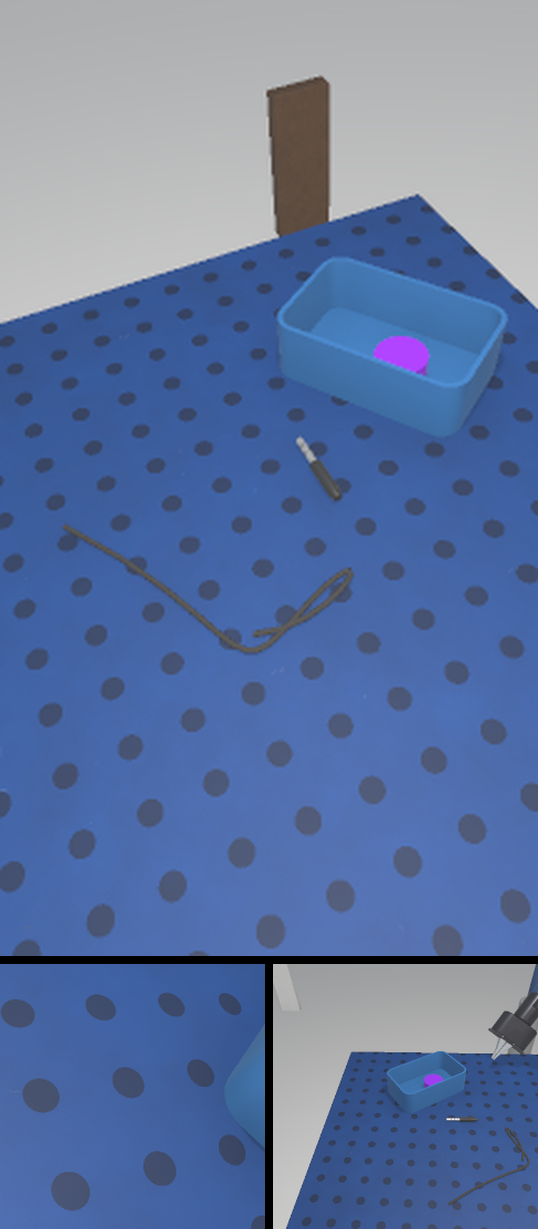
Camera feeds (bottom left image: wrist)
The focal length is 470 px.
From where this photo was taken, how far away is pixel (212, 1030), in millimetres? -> 263 mm from the camera.
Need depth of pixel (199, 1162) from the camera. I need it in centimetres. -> The depth is 21.9 cm.
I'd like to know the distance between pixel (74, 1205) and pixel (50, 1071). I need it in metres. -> About 0.061 m.
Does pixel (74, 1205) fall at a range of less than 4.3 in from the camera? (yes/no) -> No
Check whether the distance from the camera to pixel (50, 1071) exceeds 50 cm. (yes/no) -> No
